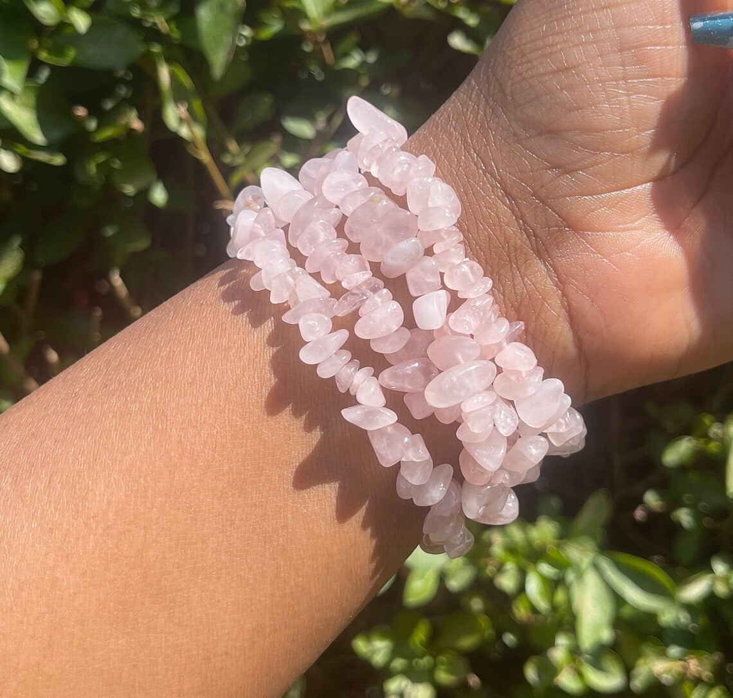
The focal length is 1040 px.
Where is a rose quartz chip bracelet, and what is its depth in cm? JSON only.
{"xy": [425, 353], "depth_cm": 17.6}
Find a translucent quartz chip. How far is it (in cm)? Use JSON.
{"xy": [460, 383], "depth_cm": 16.8}
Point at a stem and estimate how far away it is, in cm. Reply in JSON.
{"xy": [205, 155], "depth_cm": 21.9}
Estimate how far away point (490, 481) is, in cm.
17.4
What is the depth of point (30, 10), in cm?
19.1
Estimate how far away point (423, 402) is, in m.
0.17
